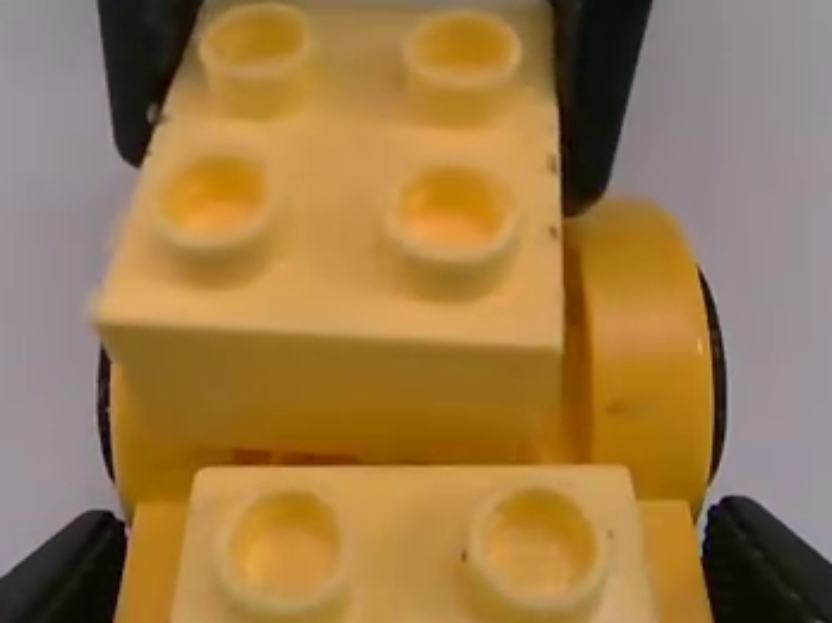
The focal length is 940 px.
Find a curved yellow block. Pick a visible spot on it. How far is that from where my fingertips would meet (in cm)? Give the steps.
Where the fingertips would meet: pixel (416, 559), depth ≈ 9.5 cm
Curved yellow block: pixel (638, 331), depth ≈ 8.8 cm
Forward = object depth - fingertip depth = 8.8 - 9.5 = -0.7 cm
Right of the fingertips ≈ 2.1 cm
Down from the fingertips ≈ -2.4 cm
Distance = √(forward² + right² + down²) = √((-0.7)² + 2.1² + (-2.4)²) = 3.3 cm
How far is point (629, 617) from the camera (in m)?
0.063
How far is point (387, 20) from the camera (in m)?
0.086
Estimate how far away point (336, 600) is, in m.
0.062
